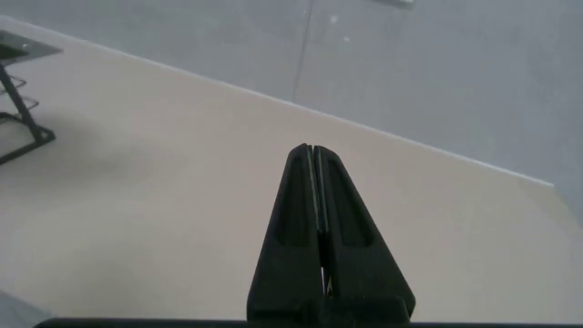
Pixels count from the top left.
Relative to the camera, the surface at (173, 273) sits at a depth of 14.3 in.
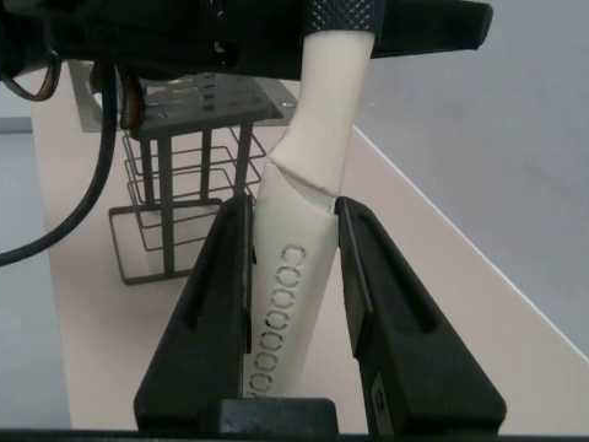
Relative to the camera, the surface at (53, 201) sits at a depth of 19.5 in.
